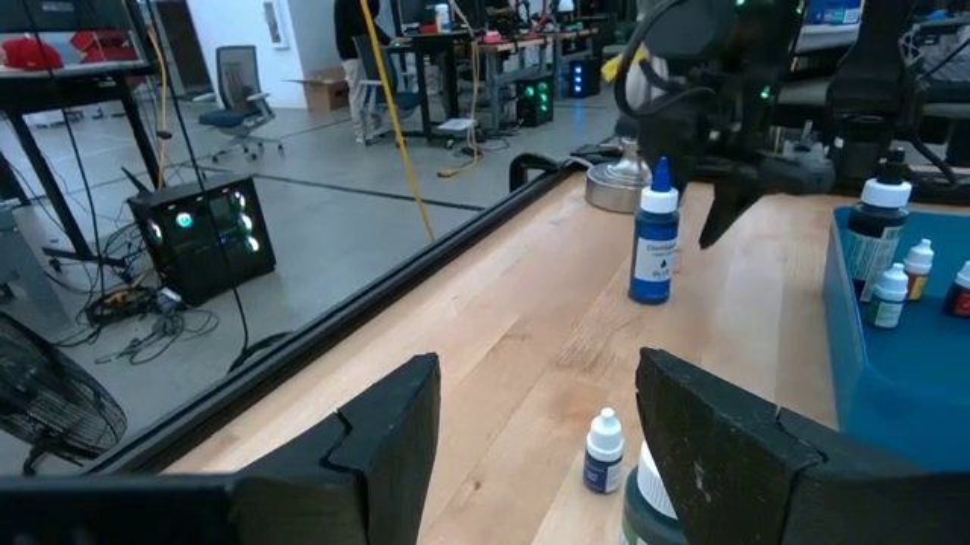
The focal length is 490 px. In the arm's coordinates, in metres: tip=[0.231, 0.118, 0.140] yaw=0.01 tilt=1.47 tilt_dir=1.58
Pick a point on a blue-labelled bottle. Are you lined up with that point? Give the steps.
Blue-labelled bottle: at (655, 244)
Spot straight below the gripper: below the image
Gap right in the image ≈ 0.116 m
Gap up in the image ≈ 0.269 m
Image right, in the arm's axes = (cos(yaw), sin(yaw)) = (cos(0.01), sin(0.01)) = (1.000, 0.010)
Image up, in the arm's axes = (-sin(yaw), cos(yaw)) = (-0.010, 1.000)
Move = gap right · image right + gap up · image up = 0.116 · (1.000, 0.010) + 0.269 · (-0.010, 1.000) = (0.113, 0.270) m
New position = tip + move = (0.231, 0.118) + (0.113, 0.270) = (0.344, 0.388) m
Distance to move = √(0.113² + 0.270²) = 0.293 m
Lined up (within 0.02 m)? 0.293 ≥ 0.02, so no
